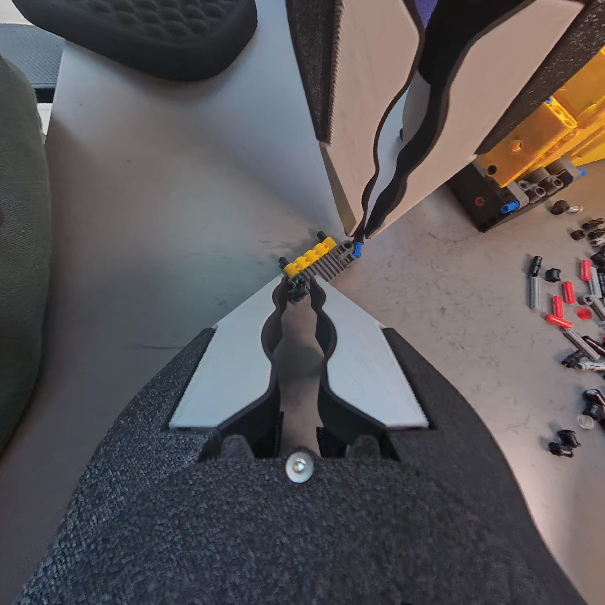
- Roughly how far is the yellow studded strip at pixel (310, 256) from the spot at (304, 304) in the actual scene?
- Just about 31 mm.
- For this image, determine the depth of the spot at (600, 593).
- Roughly 134 mm from the viewpoint.
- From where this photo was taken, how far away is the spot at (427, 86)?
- Depth: 106 mm.
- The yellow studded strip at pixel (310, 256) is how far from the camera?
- The yellow studded strip at pixel (310, 256) sits about 160 mm away.
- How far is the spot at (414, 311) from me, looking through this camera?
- 168 mm, roughly.
